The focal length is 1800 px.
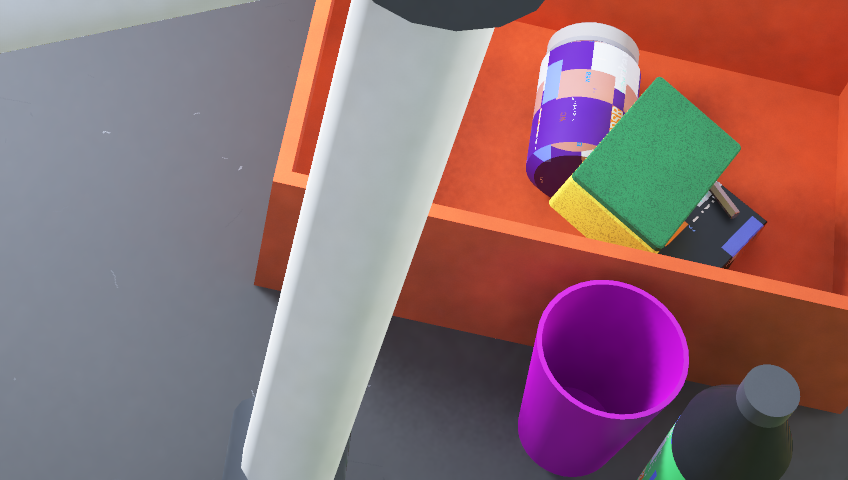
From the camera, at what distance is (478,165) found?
1189mm

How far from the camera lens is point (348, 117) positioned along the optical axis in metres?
0.627

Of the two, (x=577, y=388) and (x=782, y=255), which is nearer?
(x=577, y=388)

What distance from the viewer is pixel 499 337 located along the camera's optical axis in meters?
1.125

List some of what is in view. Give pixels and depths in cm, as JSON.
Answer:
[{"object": "bottle", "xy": [732, 432], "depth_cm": 93.9}, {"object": "sponge", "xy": [646, 172], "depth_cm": 108.2}]

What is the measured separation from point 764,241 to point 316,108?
0.310 metres

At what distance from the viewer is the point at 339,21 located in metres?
1.230

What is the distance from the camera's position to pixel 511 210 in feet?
3.854

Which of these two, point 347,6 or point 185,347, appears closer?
point 185,347

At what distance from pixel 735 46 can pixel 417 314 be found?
1.021 feet

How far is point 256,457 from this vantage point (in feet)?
2.874

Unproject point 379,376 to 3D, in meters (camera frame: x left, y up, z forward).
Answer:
(0.027, -0.083, 1.099)

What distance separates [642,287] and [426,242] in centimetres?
12.9

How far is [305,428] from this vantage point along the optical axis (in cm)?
82.5

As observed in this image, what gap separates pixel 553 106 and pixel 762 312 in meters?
0.199

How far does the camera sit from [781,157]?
123.5 cm

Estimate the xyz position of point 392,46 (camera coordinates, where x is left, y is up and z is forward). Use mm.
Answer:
(10, 63, 583)
